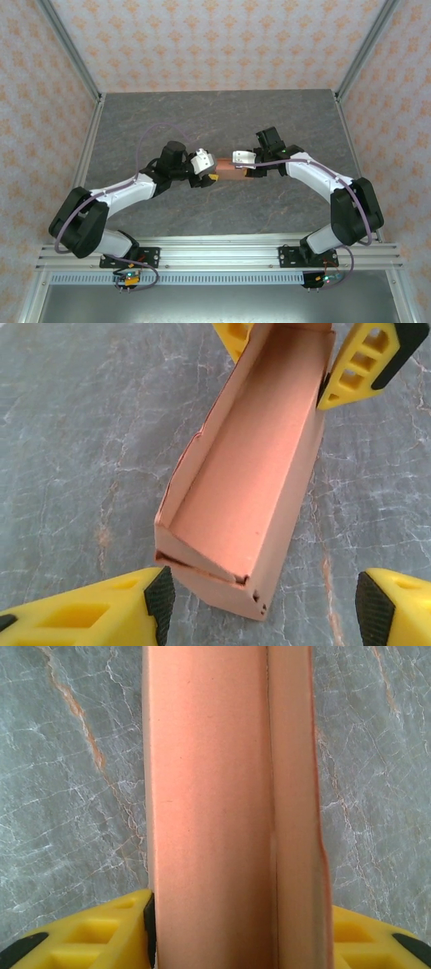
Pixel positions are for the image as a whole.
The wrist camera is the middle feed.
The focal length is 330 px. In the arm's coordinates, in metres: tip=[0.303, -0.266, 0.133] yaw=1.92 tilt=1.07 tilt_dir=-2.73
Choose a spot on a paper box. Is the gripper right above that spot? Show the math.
Paper box: at (248, 471)
Going straight down, the gripper lands at: (291, 637)
Offset right in the picture ≈ -0.008 m
Offset up in the picture ≈ 0.051 m
Picture right, in the arm's axes = (cos(yaw), sin(yaw)) = (cos(1.92), sin(1.92)) = (-0.342, 0.940)
Picture up, in the arm's axes = (-sin(yaw), cos(yaw)) = (-0.940, -0.342)
Move = offset right × picture right + offset up × picture up = -0.008 × (-0.342, 0.940) + 0.051 × (-0.940, -0.342) = (-0.045, -0.025) m
Goal = tip + move = (0.303, -0.266) + (-0.045, -0.025) = (0.258, -0.291) m
Distance to move = √((-0.045)² + (-0.025)²) = 0.051 m
Lined up (within 0.02 m)? 0.051 ≥ 0.02, so no
